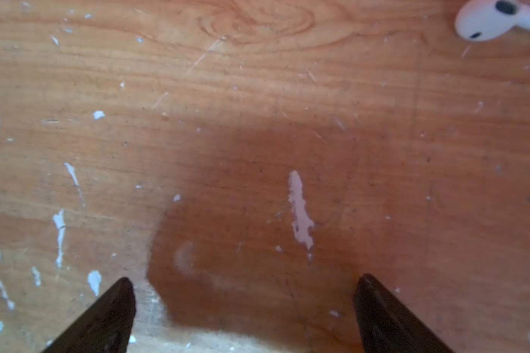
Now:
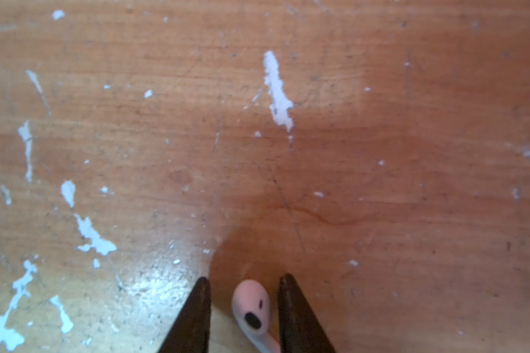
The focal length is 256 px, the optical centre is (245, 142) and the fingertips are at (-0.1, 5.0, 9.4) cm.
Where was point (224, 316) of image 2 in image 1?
out of view
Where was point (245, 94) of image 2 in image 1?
[269, 209]
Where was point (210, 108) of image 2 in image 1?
[235, 218]
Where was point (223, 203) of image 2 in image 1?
[241, 310]
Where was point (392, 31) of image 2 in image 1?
[415, 165]
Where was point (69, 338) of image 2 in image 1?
out of view
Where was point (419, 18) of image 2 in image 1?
[443, 155]
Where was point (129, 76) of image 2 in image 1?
[161, 179]
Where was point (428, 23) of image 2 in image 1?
[451, 161]
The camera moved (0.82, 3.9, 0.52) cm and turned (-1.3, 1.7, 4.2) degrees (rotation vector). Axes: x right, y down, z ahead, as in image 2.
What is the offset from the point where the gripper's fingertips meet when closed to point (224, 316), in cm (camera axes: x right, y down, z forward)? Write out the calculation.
In image 1: out of view, so can't triangulate
Depth by eye ≈ 10.0 cm
Right of the camera ≈ -0.8 cm
Down from the camera ≈ 6.4 cm
Offset = (right, down, depth) - fingertips = (-0.8, 6.4, 10.0) - (-0.1, 5.0, 9.4) = (-0.7, 1.4, 0.6) cm
Is that point where the fingertips would close? maybe
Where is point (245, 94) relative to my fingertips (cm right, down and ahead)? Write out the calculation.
In image 1: (269, 209)
Lens distortion: small
Without the rotation = (269, 209) rotated by (1.3, -1.7, -4.2) degrees = (266, 201)
Shift in y = 201 - 94 = 107 px
Pixels from centre = 201 - 142 = 59 px
Depth = (focal length * move down - pixels from centre * move ahead) / shift = (256 * 3.9 - 59 * 0.52) / 107 = (998.4 - 30.68) / 107 = 967.72 / 107 = 9.0 cm
Right of the camera = (x - centre x) * depth / focal length = (245 - 245) * 9.0 / 256 = 0.0 cm
Down from the camera = (y - centre y) * depth / focal length = (94 - 142) * 9.0 / 256 = -1.7 cm
Offset = (right, down, depth) - fingertips = (0.0, -1.7, 9.0) - (-0.1, 5.0, 9.4) = (0.1, -6.7, -0.4) cm
Is that point where the fingertips would close? no
